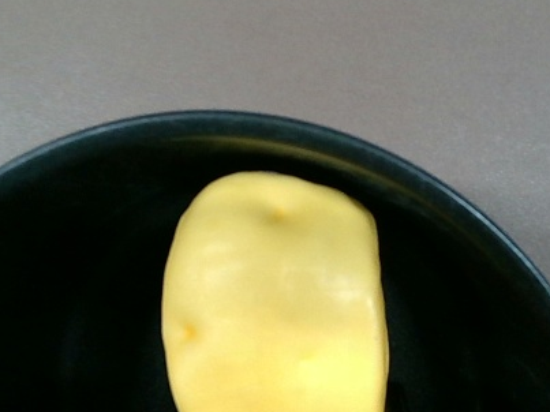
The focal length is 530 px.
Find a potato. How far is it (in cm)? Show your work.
Pixel: (275, 352)
Edge pixels: (165, 353), (388, 353)
Span in the image = 388 - 165 = 223 px
Real span ≈ 5.0 cm
Distance = focal length · real span / span in the image = 530 · 5.0 / 223 = 11.9 cm
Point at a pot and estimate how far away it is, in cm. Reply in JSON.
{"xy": [12, 337], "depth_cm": 15.5}
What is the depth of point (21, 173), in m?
0.112
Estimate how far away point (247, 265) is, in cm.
11.5
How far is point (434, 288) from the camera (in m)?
0.171
